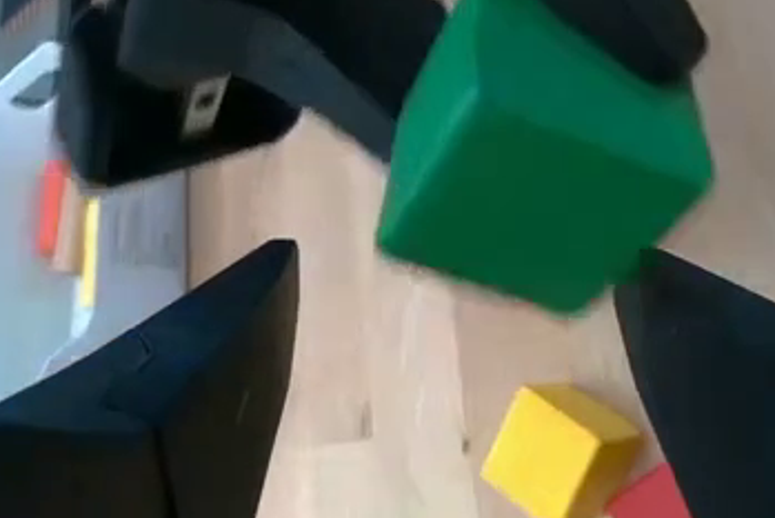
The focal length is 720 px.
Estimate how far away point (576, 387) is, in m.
0.237
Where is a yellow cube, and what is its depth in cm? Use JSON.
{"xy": [565, 450], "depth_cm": 20.4}
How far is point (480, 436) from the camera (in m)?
0.257
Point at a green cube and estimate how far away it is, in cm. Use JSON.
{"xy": [551, 158], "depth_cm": 7.8}
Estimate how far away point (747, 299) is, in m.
0.084
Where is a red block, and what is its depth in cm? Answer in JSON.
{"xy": [649, 514], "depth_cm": 19.4}
